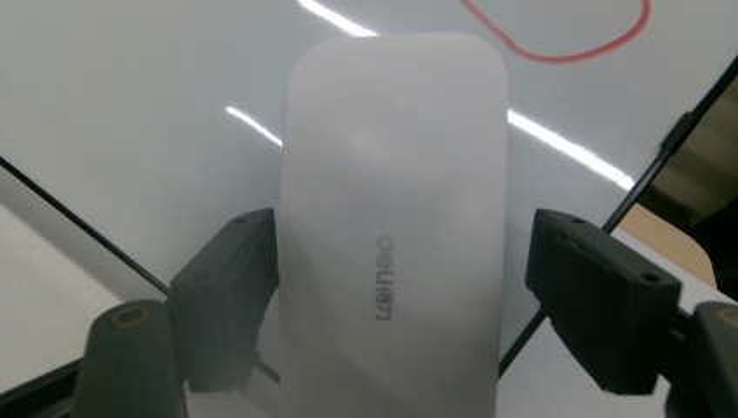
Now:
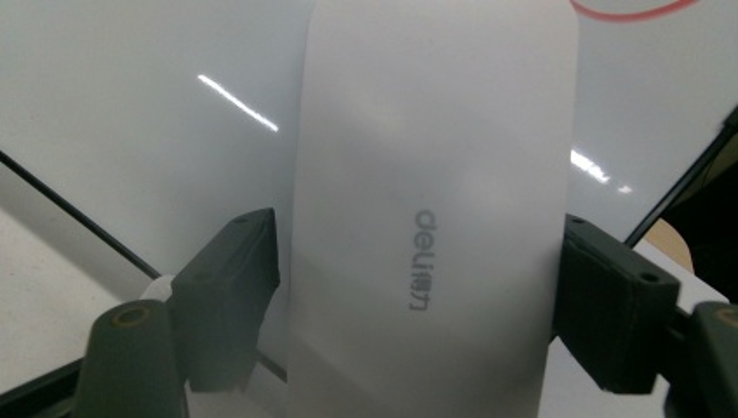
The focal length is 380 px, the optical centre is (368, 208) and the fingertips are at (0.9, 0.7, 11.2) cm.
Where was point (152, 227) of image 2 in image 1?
[154, 239]
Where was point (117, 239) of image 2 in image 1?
[119, 248]
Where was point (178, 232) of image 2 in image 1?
[176, 243]
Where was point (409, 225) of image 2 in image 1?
[372, 248]
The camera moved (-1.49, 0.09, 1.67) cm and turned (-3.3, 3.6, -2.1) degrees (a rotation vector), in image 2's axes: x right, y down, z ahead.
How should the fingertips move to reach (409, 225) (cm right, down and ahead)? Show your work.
Match in image 1: (372, 248)
Lens distortion: small
With the camera's turn undone = (372, 248) rotated by (3.3, -3.6, 2.1) degrees = (347, 226)
Parallax in x = 347 - 409 = -62 px
Pixels from centre = 347 - 368 = -21 px
Depth = (focal length · move right - pixels from centre · move ahead) / parallax = (380 · (-1.49) - (-21) · 1.67) / (-62) = (-566.2 - (-35.07)) / (-62) = -531.13 / (-62) = 8.6 cm
Right of the camera = (x - centre x) · depth / focal length = (409 - 368) · 8.6 / 380 = 0.9 cm
Down from the camera = (y - centre y) · depth / focal length = (225 - 208) · 8.6 / 380 = 0.4 cm
Offset = (right, down, depth) - fingertips = (0.9, 0.4, 8.6) - (0.9, 0.7, 11.2) = (0.0, -0.3, -2.6) cm
Between the fingers? maybe
